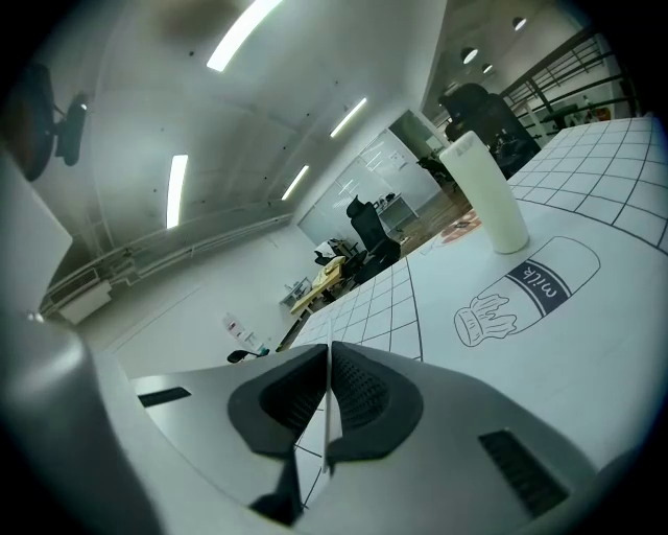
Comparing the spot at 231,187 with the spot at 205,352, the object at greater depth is the spot at 231,187.
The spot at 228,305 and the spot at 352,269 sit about 2.73m from each other.
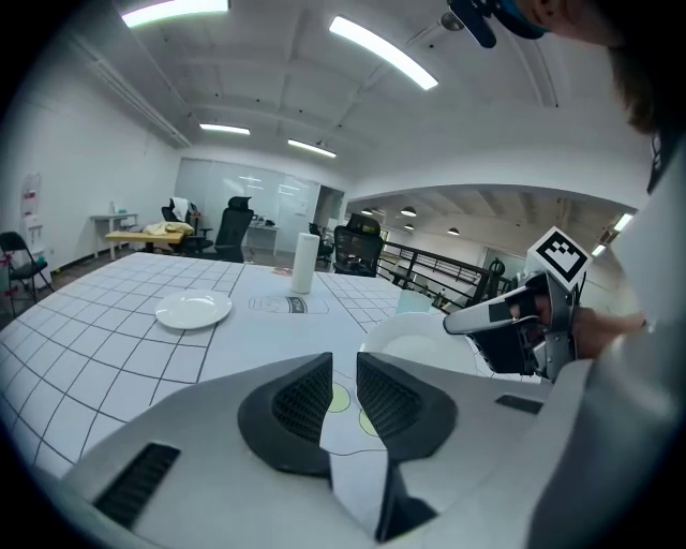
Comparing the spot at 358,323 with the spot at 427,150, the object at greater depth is the spot at 427,150.
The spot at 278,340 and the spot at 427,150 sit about 3.80m from each other.
